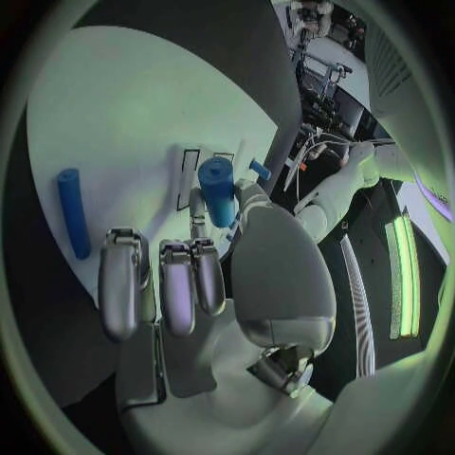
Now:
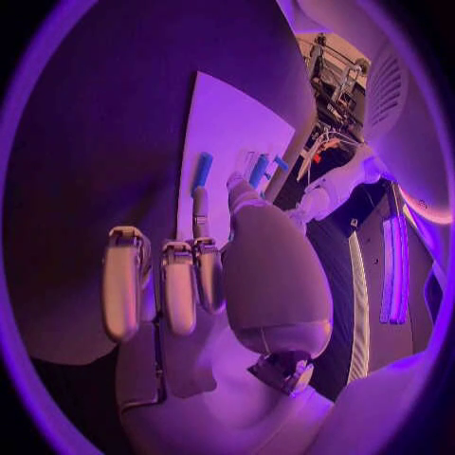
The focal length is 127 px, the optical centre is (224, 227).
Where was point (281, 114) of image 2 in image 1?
[251, 93]
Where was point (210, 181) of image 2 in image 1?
[118, 215]
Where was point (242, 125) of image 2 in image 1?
[160, 99]
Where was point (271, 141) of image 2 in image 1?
[241, 137]
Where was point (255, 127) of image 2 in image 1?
[198, 105]
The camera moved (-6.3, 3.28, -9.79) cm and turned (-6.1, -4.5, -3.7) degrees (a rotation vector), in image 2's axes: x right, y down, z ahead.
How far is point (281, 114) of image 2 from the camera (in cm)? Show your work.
Match in image 1: (251, 93)
Lens distortion: too large to triangulate
Estimated depth ≈ 21.6 cm
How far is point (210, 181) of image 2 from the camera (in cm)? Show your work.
Match in image 1: (118, 215)
Lens distortion: too large to triangulate
Estimated depth ≈ 19.0 cm
